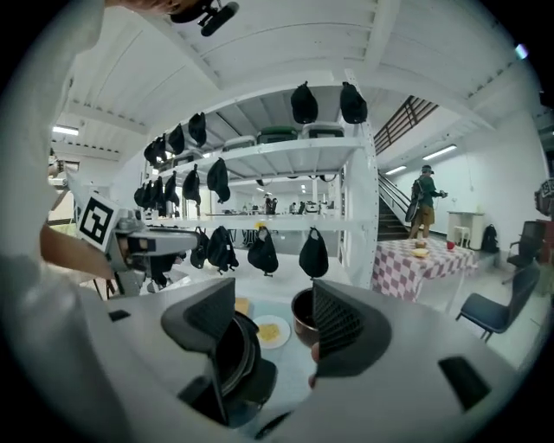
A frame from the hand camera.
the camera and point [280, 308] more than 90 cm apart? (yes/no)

No.

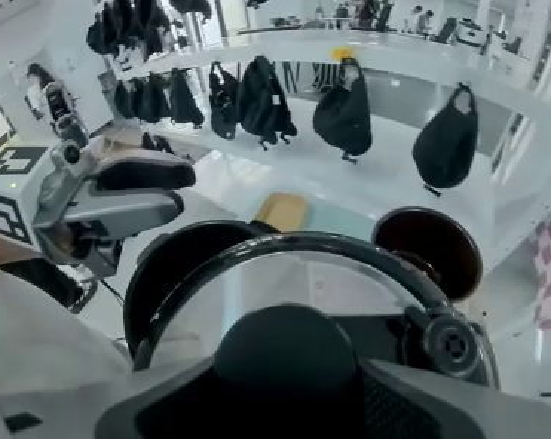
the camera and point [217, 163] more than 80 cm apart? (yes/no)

Yes.

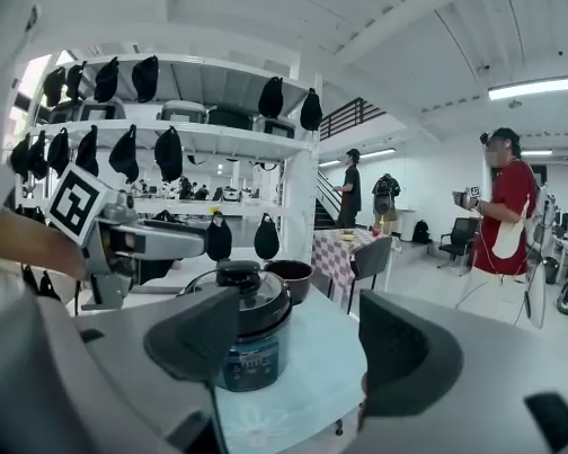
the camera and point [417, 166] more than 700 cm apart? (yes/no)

No.

